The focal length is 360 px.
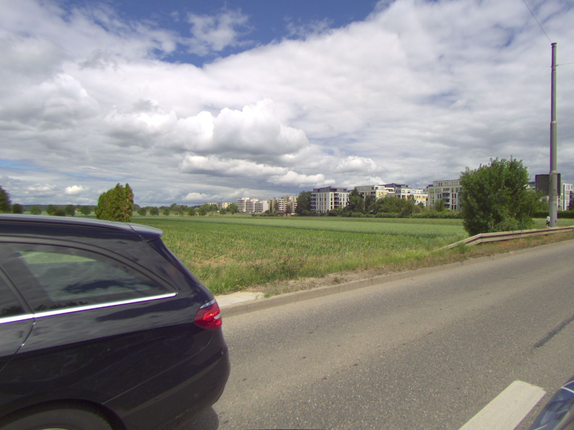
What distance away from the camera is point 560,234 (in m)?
17.6

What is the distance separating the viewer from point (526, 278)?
25.8 ft

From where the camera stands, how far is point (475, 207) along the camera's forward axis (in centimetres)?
1484

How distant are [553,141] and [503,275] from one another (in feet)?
54.3

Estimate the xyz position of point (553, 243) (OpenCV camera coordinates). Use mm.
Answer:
(11231, 1150, 15075)

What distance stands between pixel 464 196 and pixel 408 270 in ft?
28.8

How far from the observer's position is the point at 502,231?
13.9 metres

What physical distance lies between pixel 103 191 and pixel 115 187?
18.2 feet

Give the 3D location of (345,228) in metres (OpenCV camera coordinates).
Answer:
(7.49, 1.68, 45.83)

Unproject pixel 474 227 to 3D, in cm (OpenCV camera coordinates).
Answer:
(802, 52, 1530)

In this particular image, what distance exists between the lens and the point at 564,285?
7.24 m

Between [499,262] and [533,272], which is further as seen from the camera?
[499,262]

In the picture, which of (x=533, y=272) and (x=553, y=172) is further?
(x=553, y=172)

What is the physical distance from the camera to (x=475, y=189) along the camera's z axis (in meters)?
14.9

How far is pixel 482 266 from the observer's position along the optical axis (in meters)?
9.31

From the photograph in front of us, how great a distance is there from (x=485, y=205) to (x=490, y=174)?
4.06 ft

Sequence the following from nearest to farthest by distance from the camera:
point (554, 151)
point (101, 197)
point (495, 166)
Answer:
point (495, 166), point (554, 151), point (101, 197)

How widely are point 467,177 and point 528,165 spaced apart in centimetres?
226

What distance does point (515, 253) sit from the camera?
1218 centimetres

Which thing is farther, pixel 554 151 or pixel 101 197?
pixel 101 197

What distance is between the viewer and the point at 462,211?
51.9 feet

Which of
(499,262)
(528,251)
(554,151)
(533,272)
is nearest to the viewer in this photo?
(533,272)

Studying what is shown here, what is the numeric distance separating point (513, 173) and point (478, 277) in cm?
884
